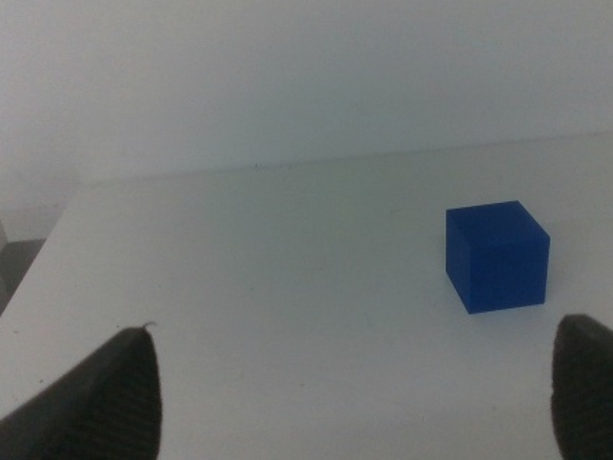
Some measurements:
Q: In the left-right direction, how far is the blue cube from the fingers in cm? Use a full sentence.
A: The left/right displacement of the blue cube relative to the tool tip is 9.4 cm right.
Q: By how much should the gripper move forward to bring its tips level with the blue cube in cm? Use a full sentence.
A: The remaining forward travel before the fingers are even with the blue cube is 25.2 cm.
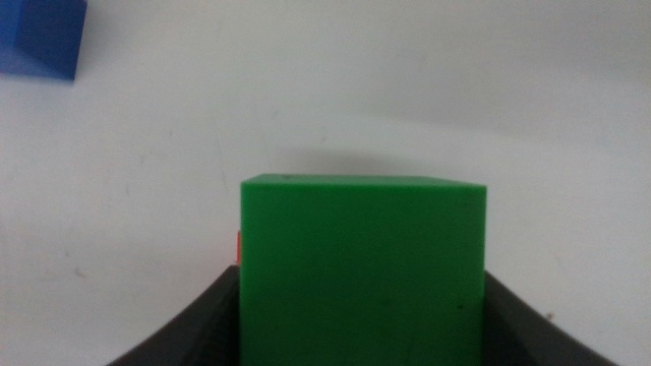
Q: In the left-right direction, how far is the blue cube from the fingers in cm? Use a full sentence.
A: The left/right displacement of the blue cube relative to the tool tip is 14.2 cm left.
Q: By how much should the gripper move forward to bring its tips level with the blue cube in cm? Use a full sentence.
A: The remaining forward travel before the fingers are even with the blue cube is 13.0 cm.
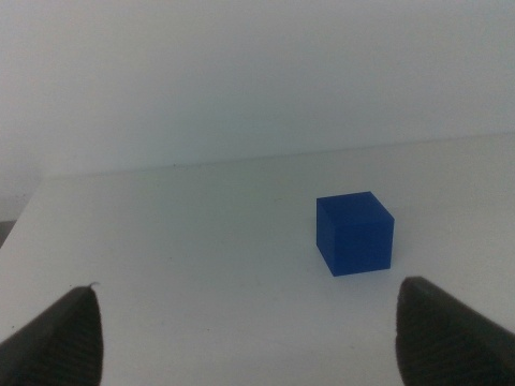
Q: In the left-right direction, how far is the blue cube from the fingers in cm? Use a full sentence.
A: The left/right displacement of the blue cube relative to the tool tip is 9.4 cm right.
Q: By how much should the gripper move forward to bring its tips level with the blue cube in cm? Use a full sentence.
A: The remaining forward travel before the fingers are even with the blue cube is 25.0 cm.
